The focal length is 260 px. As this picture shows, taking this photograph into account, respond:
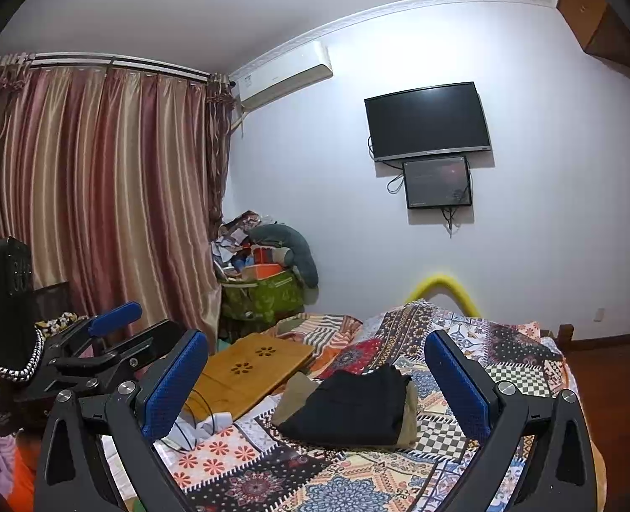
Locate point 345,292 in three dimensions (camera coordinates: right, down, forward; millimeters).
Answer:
(226, 270, 1892)

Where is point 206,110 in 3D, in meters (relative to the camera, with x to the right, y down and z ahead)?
(-0.983, -1.326, 1.948)

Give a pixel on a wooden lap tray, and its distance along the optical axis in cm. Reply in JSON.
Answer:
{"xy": [249, 367], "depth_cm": 85.6}

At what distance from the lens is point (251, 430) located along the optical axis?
46.3cm

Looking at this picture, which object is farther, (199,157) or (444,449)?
(199,157)

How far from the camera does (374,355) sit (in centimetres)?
74.7

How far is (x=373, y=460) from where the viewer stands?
342 millimetres

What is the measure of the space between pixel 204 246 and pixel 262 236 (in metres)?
0.464

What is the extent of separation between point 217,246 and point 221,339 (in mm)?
744

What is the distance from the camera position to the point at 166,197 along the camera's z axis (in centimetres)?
163.4

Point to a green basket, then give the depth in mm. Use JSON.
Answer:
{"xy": [262, 296], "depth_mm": 1684}

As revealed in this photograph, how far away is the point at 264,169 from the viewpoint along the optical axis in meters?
2.076

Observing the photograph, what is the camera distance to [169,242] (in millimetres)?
1623

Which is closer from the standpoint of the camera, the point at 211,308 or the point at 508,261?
the point at 508,261

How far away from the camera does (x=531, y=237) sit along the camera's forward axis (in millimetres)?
1157

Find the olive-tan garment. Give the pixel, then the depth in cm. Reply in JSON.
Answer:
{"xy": [295, 392], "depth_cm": 57.6}

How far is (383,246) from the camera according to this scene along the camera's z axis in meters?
1.682

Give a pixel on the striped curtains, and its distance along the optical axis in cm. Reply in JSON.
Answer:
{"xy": [100, 201], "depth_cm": 120.7}

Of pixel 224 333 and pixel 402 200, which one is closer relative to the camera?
pixel 402 200

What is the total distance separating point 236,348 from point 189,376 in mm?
1006

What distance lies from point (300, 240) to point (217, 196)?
89.7cm
